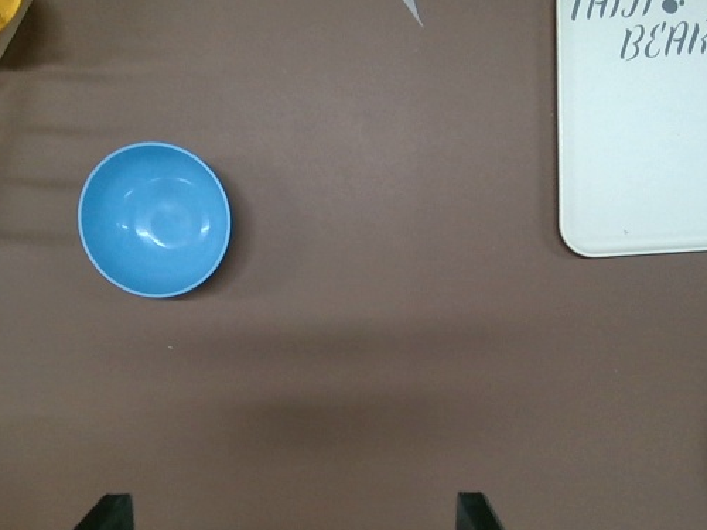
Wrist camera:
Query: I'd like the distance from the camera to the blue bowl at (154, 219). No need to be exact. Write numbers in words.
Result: Twenty inches
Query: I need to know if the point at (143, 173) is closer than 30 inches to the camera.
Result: Yes
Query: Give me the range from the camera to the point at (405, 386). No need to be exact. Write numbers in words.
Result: Twenty-one inches
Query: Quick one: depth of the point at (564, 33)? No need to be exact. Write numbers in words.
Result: Twenty inches
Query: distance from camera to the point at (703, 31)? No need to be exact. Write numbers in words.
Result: Twenty inches
